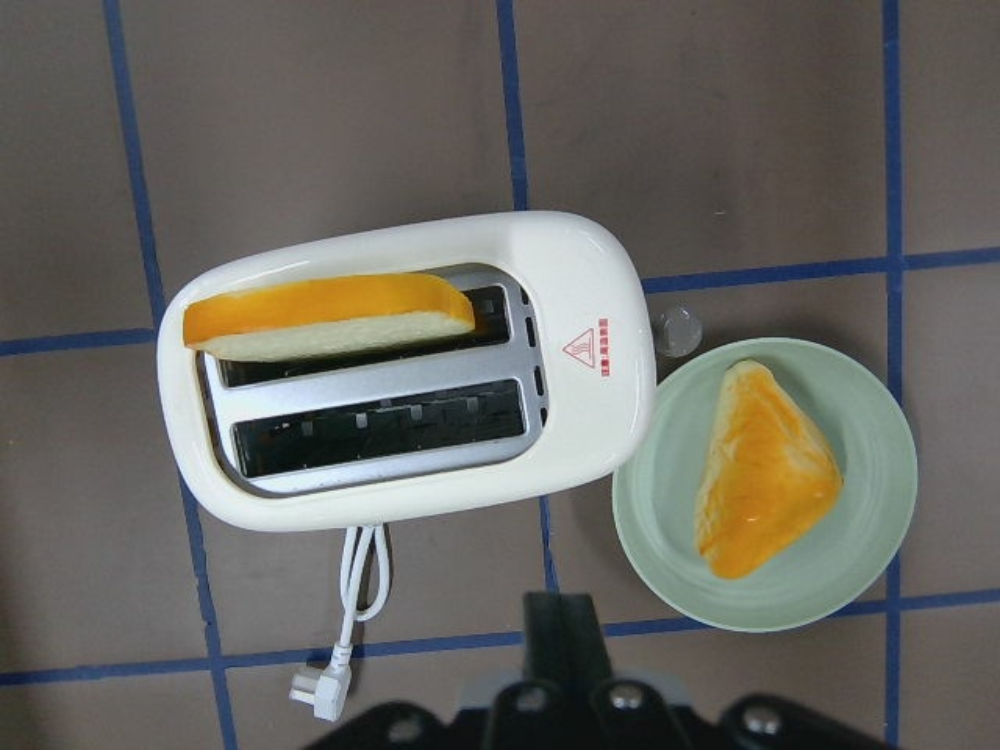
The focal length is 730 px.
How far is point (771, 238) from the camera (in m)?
0.464
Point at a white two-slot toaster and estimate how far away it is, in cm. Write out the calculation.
Position in the image: (525, 407)
Endpoints: (165, 411), (649, 332)
Size in pixels = sqrt((649 - 165)^2 + (411 - 332)^2) = 490 px
True size: about 21.5 cm
Depth = focal length * true size / size in pixels = 730 * 21.5 / 490 = 32.0 cm
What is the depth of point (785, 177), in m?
0.457
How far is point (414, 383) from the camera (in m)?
0.318
